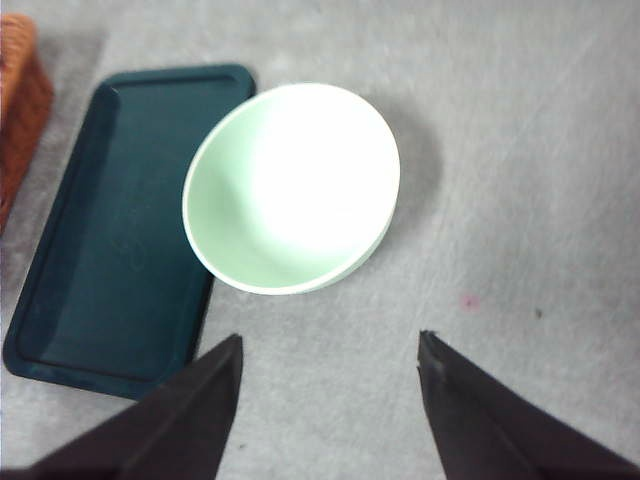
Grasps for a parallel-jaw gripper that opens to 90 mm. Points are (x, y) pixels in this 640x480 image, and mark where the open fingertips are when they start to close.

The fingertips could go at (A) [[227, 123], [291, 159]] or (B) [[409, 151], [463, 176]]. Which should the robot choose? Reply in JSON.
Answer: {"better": "A", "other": "finger_hits_object"}

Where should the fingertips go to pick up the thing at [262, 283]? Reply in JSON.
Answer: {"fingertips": [[314, 152], [352, 89]]}

